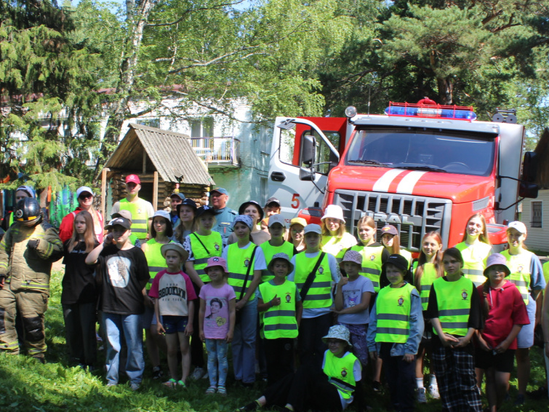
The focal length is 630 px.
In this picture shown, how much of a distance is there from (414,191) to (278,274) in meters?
2.55

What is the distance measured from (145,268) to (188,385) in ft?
4.17

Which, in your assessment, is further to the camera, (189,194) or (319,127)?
(189,194)

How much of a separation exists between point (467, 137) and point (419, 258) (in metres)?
3.03

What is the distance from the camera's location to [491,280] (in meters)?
5.88

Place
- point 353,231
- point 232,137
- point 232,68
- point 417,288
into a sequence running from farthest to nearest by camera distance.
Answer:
point 232,137 > point 232,68 > point 353,231 > point 417,288

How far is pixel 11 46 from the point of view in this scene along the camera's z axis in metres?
19.3

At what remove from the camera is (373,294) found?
6.22 metres

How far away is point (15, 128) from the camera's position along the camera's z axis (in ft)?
63.9

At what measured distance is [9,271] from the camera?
6503 mm

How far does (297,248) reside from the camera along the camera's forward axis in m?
7.23

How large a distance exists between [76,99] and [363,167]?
47.8 ft

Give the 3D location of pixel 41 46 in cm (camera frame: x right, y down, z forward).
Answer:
(-731, -498, 1994)

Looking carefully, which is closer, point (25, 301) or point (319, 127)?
point (25, 301)

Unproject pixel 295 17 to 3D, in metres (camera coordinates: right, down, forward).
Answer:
(0.88, -7.87, 26.68)

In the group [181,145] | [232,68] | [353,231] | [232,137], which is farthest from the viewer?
[232,137]

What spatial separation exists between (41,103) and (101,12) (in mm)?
5621

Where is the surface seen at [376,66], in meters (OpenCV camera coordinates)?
(3.86, -5.27, 24.18)

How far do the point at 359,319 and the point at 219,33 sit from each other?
858 inches

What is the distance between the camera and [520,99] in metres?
42.8

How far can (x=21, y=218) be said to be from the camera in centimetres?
654

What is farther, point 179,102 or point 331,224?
point 179,102

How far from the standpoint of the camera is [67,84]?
68.6 ft
